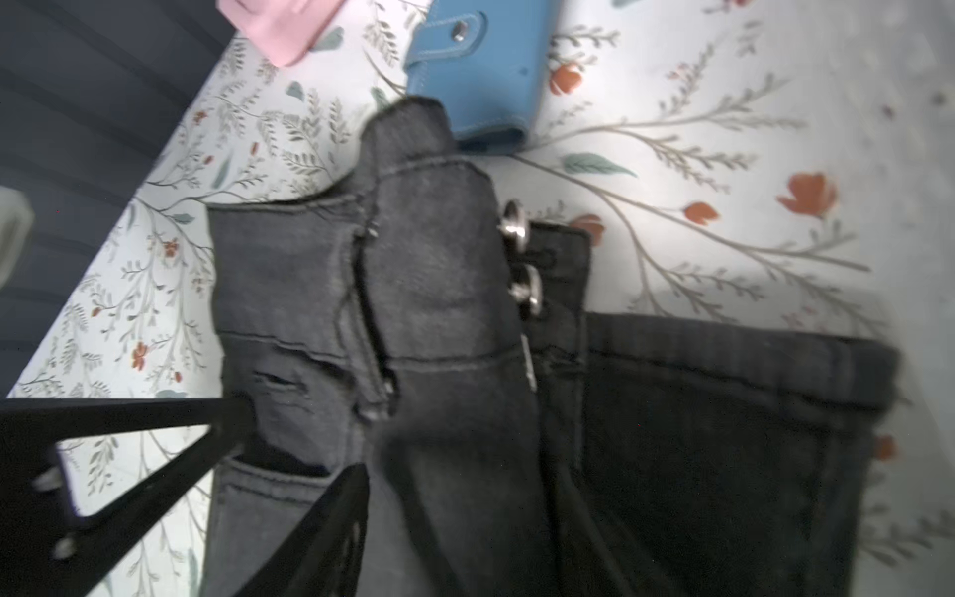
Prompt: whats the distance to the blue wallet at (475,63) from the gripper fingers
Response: 0.159 meters

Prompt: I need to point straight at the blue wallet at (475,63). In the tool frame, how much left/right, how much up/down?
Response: 0.003 meters right and 0.108 meters up

